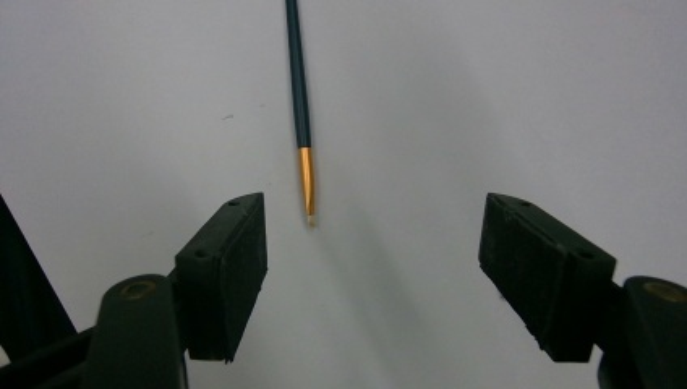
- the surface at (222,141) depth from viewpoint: 187 millimeters
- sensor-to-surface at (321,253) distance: 189 millimeters
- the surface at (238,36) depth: 190 millimeters
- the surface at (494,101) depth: 198 millimeters
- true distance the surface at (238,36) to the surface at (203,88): 34 millimeters
